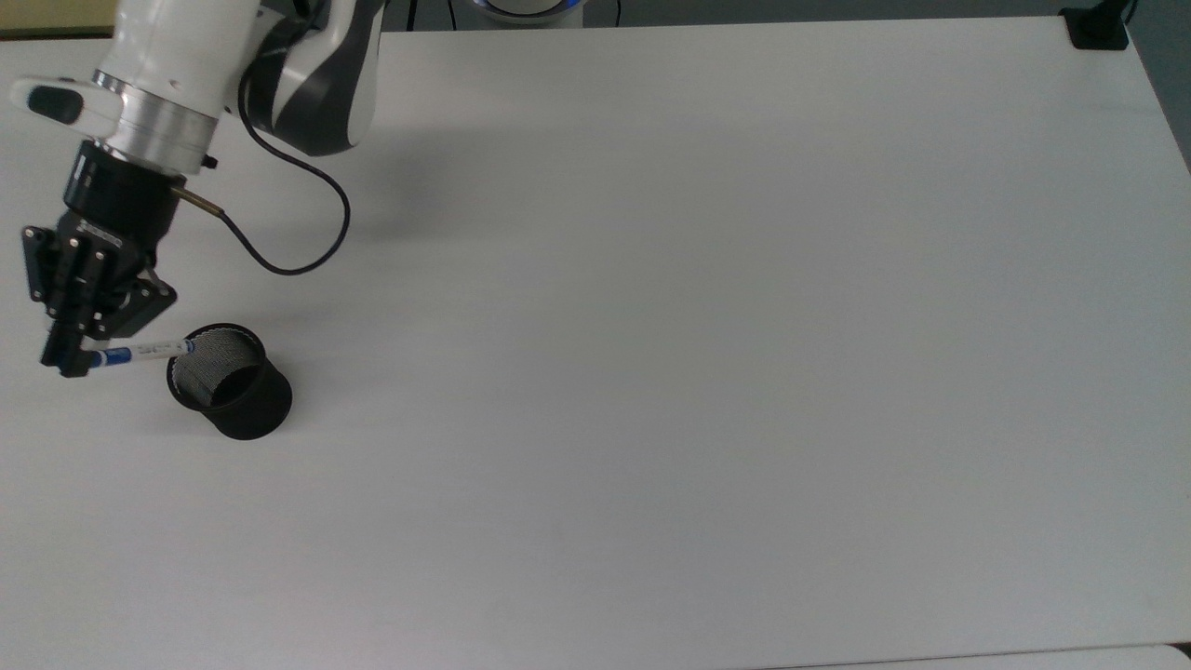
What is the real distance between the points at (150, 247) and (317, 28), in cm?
22.5
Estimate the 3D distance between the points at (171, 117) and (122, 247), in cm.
10.7
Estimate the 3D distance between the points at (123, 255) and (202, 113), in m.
0.123
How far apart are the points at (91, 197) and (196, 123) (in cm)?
9.1
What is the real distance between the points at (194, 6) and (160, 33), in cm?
3.0
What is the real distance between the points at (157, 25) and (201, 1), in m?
0.034
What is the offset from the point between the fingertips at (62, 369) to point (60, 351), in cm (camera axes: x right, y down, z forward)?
-0.1, -1.5, 0.0
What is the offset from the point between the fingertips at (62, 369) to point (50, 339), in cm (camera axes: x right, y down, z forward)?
-0.2, -2.4, -1.1
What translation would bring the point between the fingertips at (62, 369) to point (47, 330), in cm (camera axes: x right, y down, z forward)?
-0.8, -3.1, -0.6
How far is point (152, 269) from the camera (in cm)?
63.4
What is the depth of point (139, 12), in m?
0.579
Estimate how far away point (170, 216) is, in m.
0.640
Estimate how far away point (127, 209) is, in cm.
60.8
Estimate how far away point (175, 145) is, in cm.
60.7
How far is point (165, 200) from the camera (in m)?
0.626
